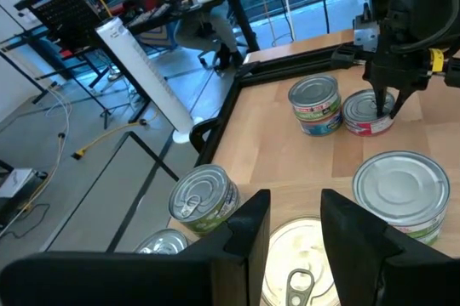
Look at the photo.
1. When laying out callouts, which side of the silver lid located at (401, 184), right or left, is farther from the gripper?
right
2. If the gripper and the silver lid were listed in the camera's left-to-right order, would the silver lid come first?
no
